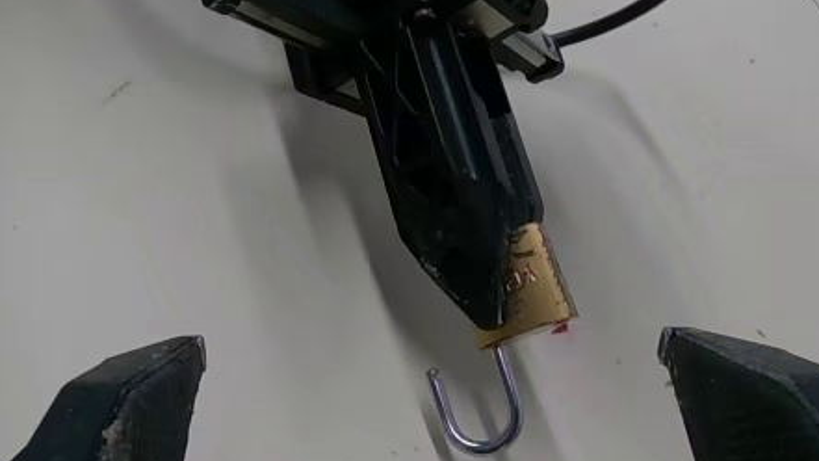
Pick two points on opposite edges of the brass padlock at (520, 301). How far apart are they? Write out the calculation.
True size ≈ 2.1 cm
Endpoints: (507, 246), (528, 332)
Apparent size = √((528 − 507)² + (332 − 246)²) = 89 px
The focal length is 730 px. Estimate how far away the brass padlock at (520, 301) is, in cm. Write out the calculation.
Distance from the camera = focal length × true size / apparent size = 730 × 2.1 / 89 = 17.2 cm
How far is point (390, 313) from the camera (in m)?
0.203
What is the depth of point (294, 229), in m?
0.212
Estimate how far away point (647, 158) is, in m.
0.267
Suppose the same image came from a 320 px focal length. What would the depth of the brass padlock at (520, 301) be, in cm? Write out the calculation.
Distance from the camera = focal length × true size / apparent size = 320 × 2.1 / 89 = 7.6 cm
